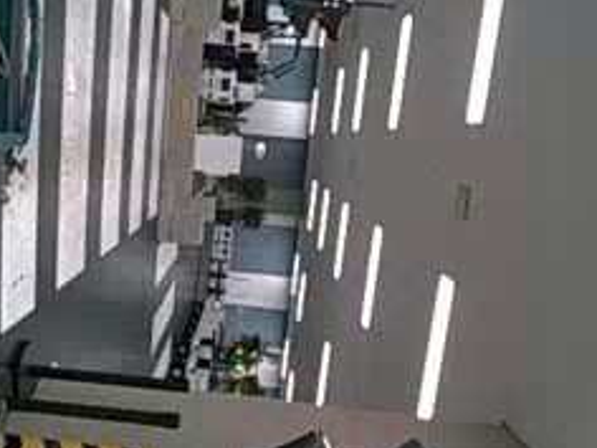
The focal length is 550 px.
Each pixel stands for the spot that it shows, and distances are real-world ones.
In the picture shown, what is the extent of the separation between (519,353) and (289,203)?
10491mm

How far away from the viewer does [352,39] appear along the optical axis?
391.17 inches

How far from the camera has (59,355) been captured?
3.274 m

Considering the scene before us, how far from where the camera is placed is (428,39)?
225.80 inches

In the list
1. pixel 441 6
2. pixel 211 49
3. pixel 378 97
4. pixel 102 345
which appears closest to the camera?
pixel 102 345

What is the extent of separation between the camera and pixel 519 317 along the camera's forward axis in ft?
10.854

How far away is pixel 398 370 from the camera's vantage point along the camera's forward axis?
17.618 ft

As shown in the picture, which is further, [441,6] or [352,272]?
[352,272]

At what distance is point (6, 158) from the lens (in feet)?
7.580

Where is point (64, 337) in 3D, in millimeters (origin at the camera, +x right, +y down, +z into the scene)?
(-1515, 740, 3356)

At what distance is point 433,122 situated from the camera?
523.7 centimetres

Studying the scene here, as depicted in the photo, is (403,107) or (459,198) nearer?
(459,198)

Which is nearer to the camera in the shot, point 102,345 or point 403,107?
point 102,345

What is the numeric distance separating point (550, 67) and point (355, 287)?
4.730 metres

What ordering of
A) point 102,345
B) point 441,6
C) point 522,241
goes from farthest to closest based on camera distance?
point 441,6
point 102,345
point 522,241

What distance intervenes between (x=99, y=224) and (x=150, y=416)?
1.983 metres

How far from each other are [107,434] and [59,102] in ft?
5.894

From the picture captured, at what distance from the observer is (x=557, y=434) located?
2.819m

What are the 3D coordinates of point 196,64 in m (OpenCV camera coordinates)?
(-1.405, -2.168, 7.382)

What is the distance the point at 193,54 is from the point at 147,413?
5.851 m

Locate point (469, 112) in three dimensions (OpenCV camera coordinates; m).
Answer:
(1.261, -0.839, 4.408)

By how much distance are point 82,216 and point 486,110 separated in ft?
9.511

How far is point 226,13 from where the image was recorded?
8732 millimetres
